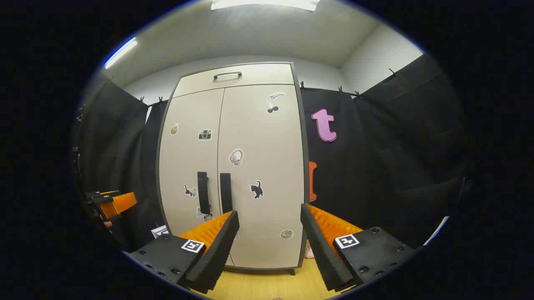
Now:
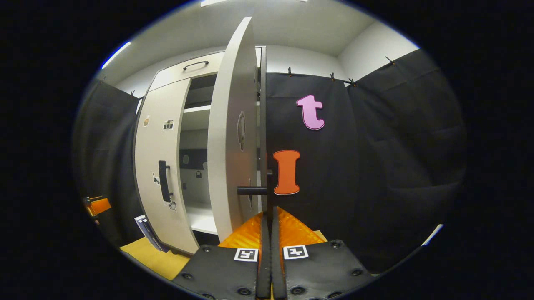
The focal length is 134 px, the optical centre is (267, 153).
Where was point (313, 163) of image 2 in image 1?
[328, 172]
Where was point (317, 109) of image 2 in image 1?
[329, 122]
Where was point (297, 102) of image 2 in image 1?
[312, 116]
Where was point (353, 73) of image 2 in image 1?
[357, 85]
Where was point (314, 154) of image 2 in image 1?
[329, 164]
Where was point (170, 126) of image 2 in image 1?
[207, 136]
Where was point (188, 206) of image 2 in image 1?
hidden
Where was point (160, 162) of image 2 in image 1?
[199, 173]
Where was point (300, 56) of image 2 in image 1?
[305, 68]
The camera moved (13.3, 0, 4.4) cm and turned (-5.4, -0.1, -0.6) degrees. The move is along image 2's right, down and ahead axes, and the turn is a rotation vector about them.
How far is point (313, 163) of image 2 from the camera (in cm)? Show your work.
Same point in image 1: (328, 172)
Lens distortion: too large to triangulate
Depth ≈ 84.9 cm
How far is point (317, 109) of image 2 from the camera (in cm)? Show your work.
Same point in image 1: (329, 122)
Lens distortion: too large to triangulate
Depth ≈ 88.1 cm
